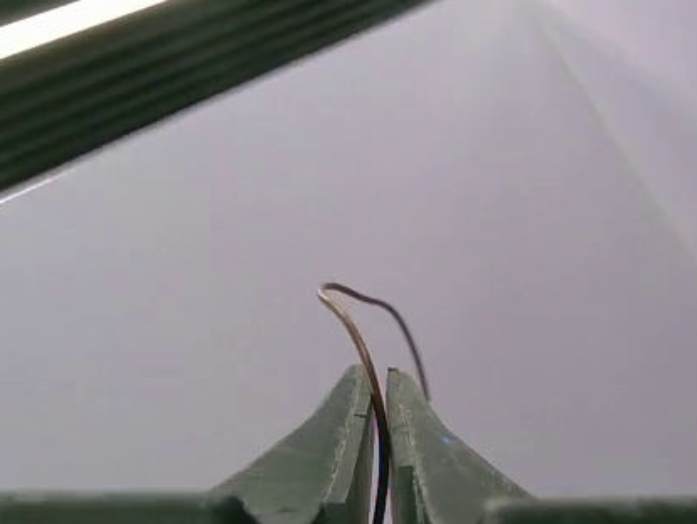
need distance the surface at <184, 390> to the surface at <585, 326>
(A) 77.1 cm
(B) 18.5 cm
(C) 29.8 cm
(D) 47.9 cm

(D) 47.9 cm

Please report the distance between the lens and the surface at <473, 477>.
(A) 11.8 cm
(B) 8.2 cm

(B) 8.2 cm

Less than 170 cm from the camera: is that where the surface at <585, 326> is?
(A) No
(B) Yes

(B) Yes

